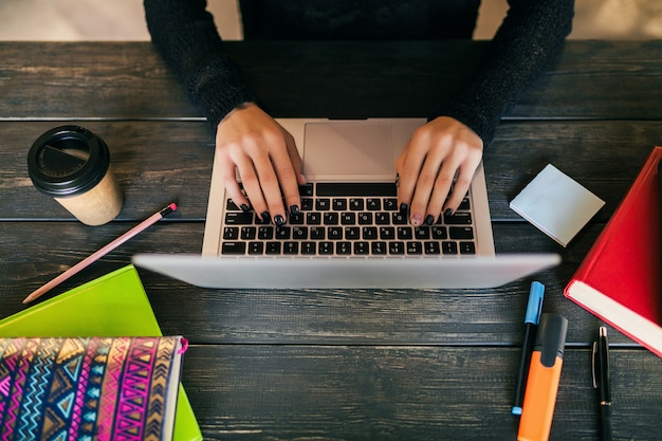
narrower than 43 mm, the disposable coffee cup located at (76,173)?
No.
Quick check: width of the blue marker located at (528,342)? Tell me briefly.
Close to 10 mm.
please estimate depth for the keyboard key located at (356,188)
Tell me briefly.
839 mm, roughly.
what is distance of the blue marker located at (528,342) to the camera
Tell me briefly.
Roughly 768 mm from the viewpoint.
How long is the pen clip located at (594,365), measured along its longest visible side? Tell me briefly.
46 mm, roughly.
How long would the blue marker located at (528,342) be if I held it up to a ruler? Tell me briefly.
About 136 mm, I think.
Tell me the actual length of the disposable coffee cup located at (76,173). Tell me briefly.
Roughly 112 mm at its longest.
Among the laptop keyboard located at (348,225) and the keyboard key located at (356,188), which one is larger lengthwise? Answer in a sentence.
The laptop keyboard is larger.
